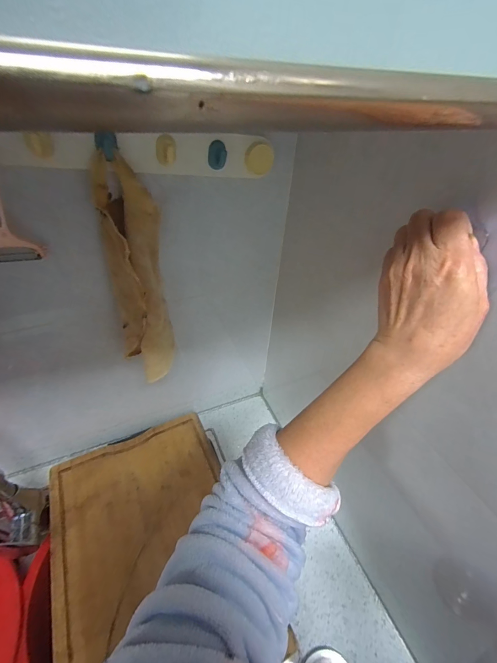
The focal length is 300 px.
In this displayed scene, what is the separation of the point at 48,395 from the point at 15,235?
1.039ft

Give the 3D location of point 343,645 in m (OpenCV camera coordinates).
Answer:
(0.149, 0.493, 0.465)

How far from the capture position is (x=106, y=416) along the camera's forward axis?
623 mm

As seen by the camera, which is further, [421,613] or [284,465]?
[421,613]

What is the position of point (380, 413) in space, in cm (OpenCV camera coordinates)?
(10.8, 6.7, 24.4)

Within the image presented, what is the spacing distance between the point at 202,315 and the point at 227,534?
374 mm

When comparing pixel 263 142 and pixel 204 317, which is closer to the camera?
pixel 263 142

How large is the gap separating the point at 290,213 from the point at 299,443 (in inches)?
14.39

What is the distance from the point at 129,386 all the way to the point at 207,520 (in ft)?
1.224

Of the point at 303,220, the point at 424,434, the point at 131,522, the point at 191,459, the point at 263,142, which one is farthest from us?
the point at 191,459

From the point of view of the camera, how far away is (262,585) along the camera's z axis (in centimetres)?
22.8

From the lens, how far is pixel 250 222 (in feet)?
1.603

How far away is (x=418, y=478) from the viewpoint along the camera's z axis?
14.20 inches

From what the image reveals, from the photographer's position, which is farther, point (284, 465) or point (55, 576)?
point (55, 576)

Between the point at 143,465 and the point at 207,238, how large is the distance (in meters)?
0.478

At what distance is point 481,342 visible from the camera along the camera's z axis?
10.20 inches

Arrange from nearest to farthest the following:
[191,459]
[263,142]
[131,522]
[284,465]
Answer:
[284,465] < [263,142] < [131,522] < [191,459]

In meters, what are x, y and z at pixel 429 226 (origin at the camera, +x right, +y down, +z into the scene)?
(0.138, -0.080, 0.226)

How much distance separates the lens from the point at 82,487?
1.907ft

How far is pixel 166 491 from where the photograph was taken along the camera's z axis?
590mm

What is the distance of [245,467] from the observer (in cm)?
28.6

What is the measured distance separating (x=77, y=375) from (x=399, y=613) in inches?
27.09

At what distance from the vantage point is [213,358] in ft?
2.152
